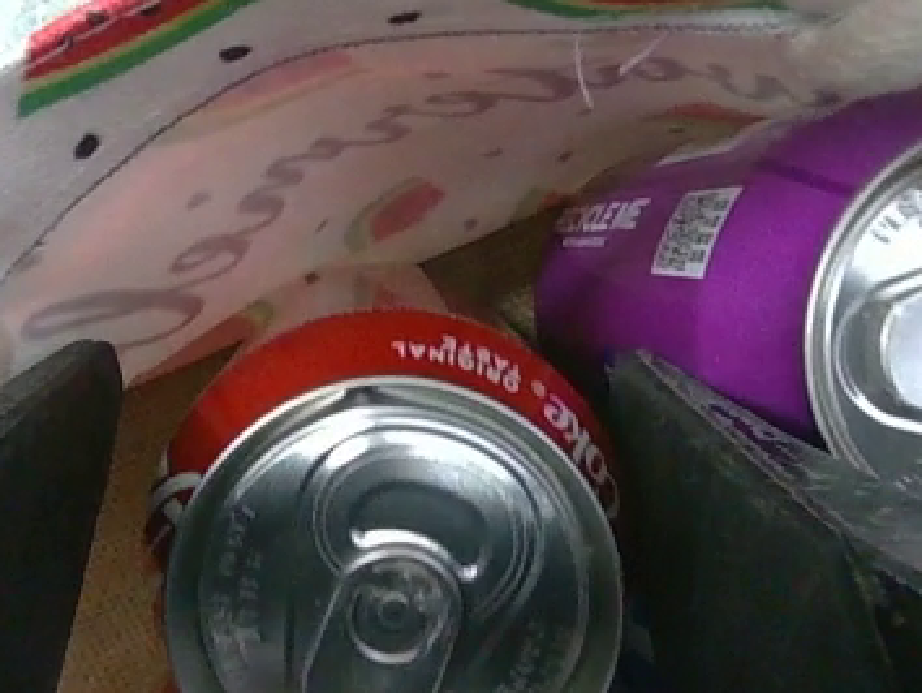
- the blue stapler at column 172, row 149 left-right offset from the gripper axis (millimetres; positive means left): Not in this picture
- pixel of the purple can: column 897, row 298
- the red cola can at column 394, row 592 distance from fingertips (millimetres): 39
